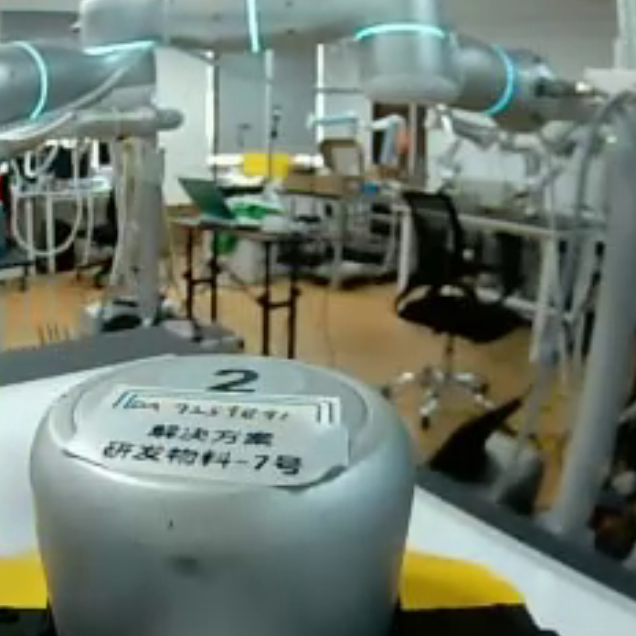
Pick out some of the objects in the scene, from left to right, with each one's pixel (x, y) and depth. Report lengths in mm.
cardboard box: [322, 185], 4345 mm
black office chair: [439, 294], 2384 mm

